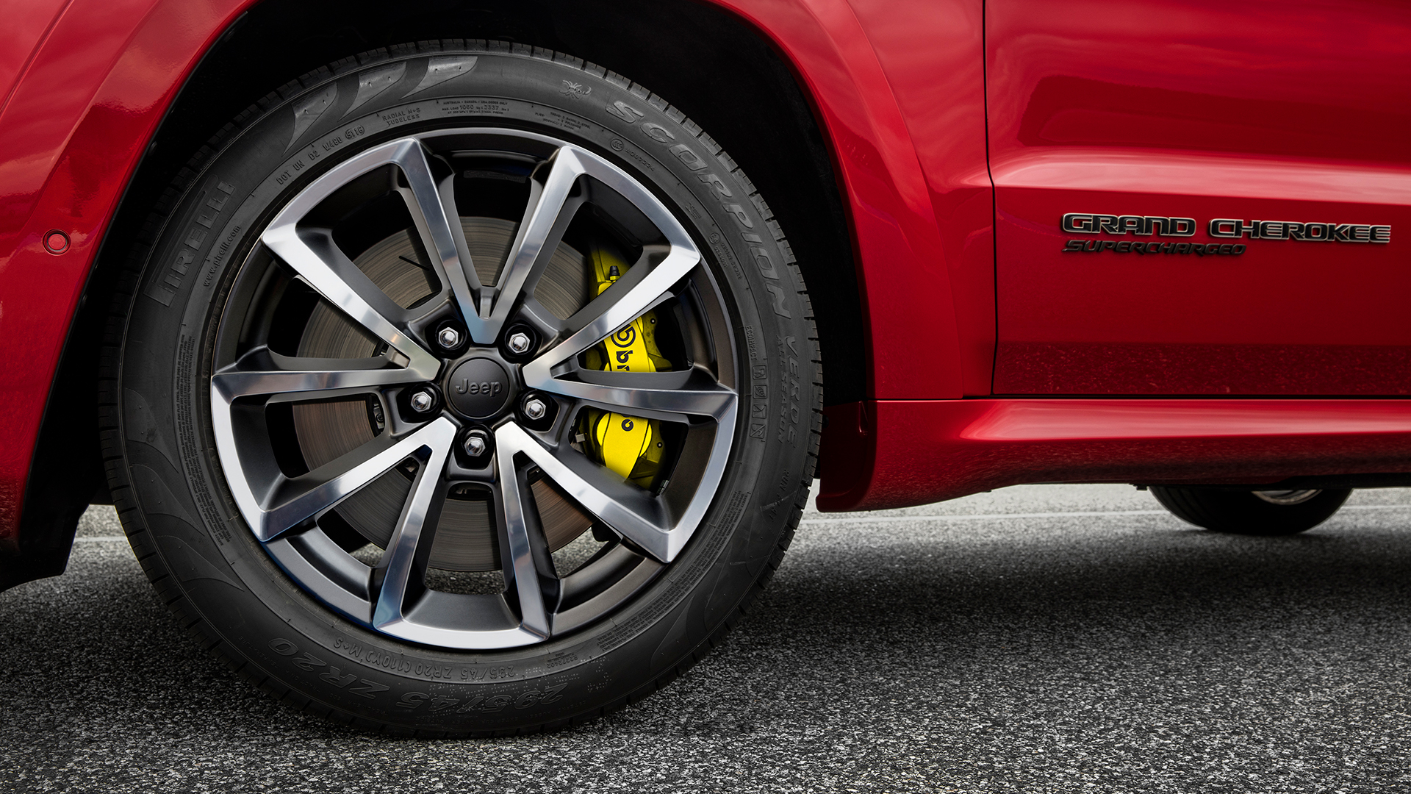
**Determine the distance from the black tire at (208, 509) to the slotted brake rotor at (358, 421).**
The slotted brake rotor at (358, 421) lies at a distance from the black tire at (208, 509) of about 0.7 ft.

**The yellow brake caliper is how far from the camera?**
Seen from the camera, the yellow brake caliper lies at a depth of 4.7 ft.

**Estimate depth: the slotted brake rotor at (358, 421).**
The slotted brake rotor at (358, 421) is at a depth of 4.6 ft.

**I'm wondering how far the yellow brake caliper at (624, 355) is from point (170, 330).**
The distance from point (170, 330) to the yellow brake caliper at (624, 355) is 1.6 ft.

